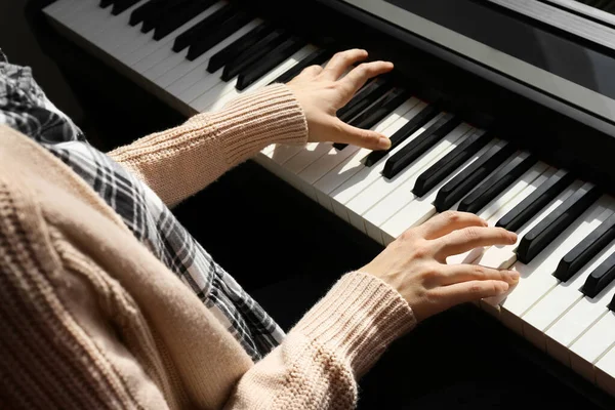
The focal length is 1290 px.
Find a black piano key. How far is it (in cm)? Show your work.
Location: (556, 223)
Endpoints: (517, 258), (597, 187)
Size in pixels = sqrt((597 - 517)**2 + (258 - 187)**2) = 107 px
Real size ~ 9.0 cm
Distance = focal length * real size / size in pixels = 1290 * 9.0 / 107 = 108.5 cm
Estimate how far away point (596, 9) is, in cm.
112.5
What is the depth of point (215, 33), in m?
1.398
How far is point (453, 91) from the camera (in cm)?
119.6
